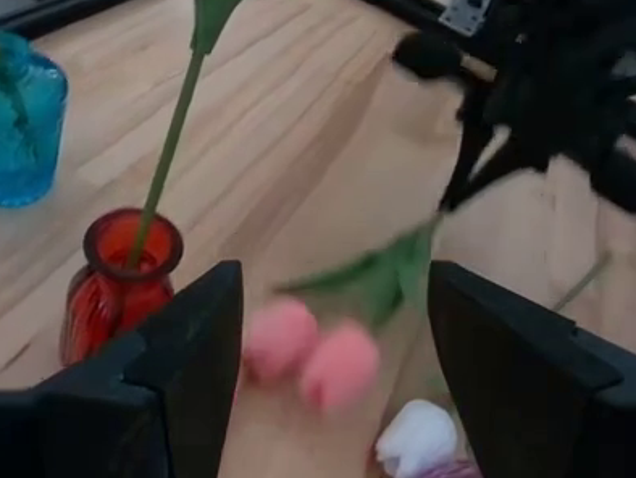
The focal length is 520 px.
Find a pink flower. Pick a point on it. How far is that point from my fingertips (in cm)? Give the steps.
Where the fingertips would meet: at (340, 288), depth ≈ 11.0 cm
Pink flower: at (313, 359), depth ≈ 31.1 cm
Ahead = object depth - fingertip depth = 31.1 - 11.0 = 20.1 cm
Right of the fingertips ≈ 0.3 cm
Down from the fingertips ≈ 7.8 cm
Total distance = √(ahead² + right² + down²) = √(20.1² + 0.3² + 7.8²) = 21.6 cm
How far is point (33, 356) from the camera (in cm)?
27.4
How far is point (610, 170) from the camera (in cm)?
31.6
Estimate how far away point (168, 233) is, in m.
0.219
